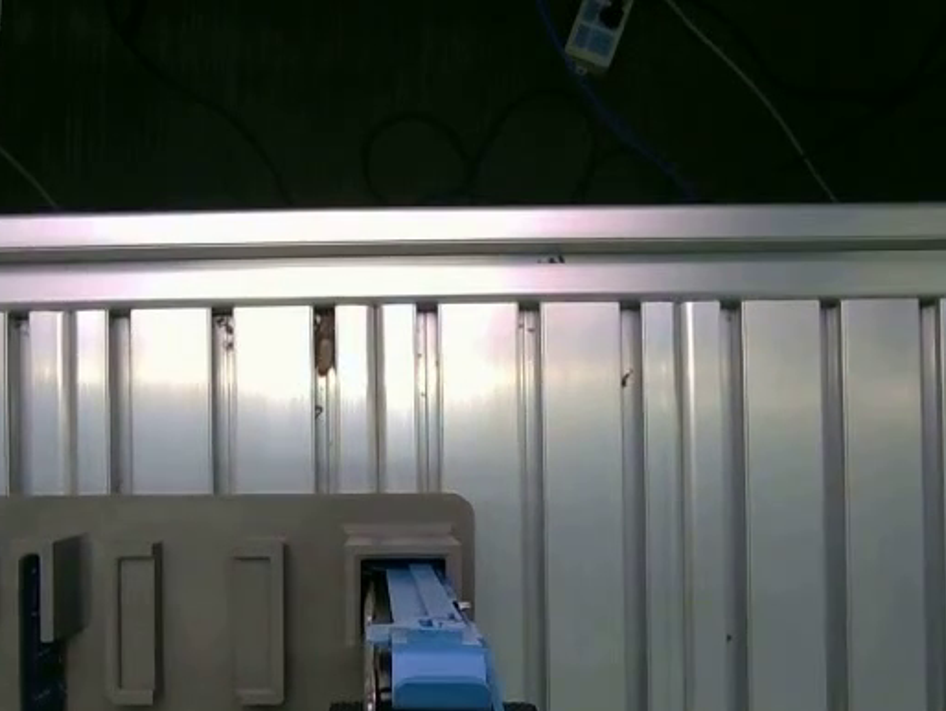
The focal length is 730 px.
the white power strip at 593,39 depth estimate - 110.3 centimeters
